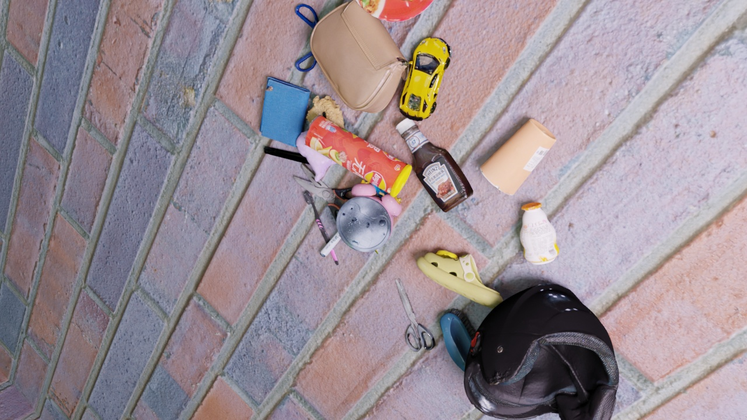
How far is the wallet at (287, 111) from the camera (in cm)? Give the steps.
Edge pixels: (289, 82), (277, 141)
Actual size ≈ 13.1 cm
Size in pixels = sqrt((289 - 277)^2 + (141 - 82)^2) = 60 px
Focal length ≈ 540 px
Depth = focal length * actual size / size in pixels = 540 * 13.1 / 60 = 117.9 cm
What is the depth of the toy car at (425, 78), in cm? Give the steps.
Edge pixels: (438, 37), (412, 120)
Actual size ≈ 16.1 cm
Size in pixels = sqrt((438 - 412)^2 + (120 - 37)^2) = 87 px
Depth = focal length * actual size / size in pixels = 540 * 16.1 / 87 = 99.9 cm
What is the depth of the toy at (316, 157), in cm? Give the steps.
Edge pixels: (296, 139), (326, 172)
Actual size ≈ 9.7 cm
Size in pixels = sqrt((326 - 296)^2 + (172 - 139)^2) = 45 px
Depth = focal length * actual size / size in pixels = 540 * 9.7 / 45 = 116.4 cm
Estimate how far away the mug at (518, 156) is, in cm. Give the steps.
Edge pixels: (492, 185), (547, 129)
Actual size ≈ 13.9 cm
Size in pixels = sqrt((547 - 492)^2 + (185 - 129)^2) = 78 px
Depth = focal length * actual size / size in pixels = 540 * 13.9 / 78 = 96.2 cm
